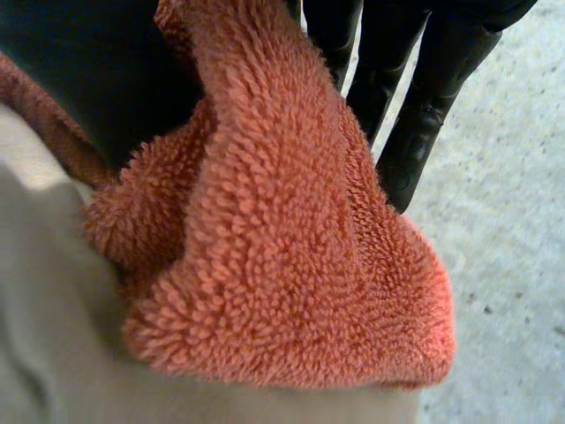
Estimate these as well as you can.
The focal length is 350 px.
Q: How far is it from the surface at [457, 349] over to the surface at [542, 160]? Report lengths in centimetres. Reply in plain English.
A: The distance is about 27.0 cm.
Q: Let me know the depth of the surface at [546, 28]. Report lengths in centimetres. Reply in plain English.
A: Depth: 49.6 cm.
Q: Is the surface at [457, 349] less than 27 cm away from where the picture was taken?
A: no
